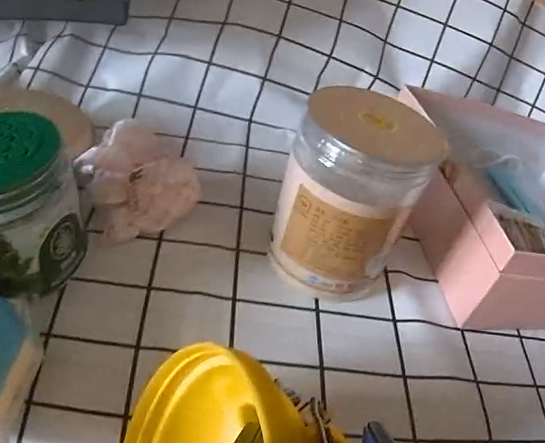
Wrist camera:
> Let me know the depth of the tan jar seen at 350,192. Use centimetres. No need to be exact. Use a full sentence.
Seen from the camera, the tan jar seen at 350,192 lies at a depth of 24 centimetres.
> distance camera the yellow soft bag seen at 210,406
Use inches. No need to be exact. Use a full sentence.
The yellow soft bag seen at 210,406 has a depth from the camera of 7 inches.
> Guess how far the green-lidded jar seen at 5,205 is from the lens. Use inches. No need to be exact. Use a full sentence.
From the lens, the green-lidded jar seen at 5,205 is about 8 inches away.
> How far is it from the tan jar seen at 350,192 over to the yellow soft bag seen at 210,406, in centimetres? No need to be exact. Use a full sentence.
The direct distance between the tan jar seen at 350,192 and the yellow soft bag seen at 210,406 works out to 12 centimetres.
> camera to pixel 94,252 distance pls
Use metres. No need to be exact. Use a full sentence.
The camera is separated from pixel 94,252 by 0.28 metres.
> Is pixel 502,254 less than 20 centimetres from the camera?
no
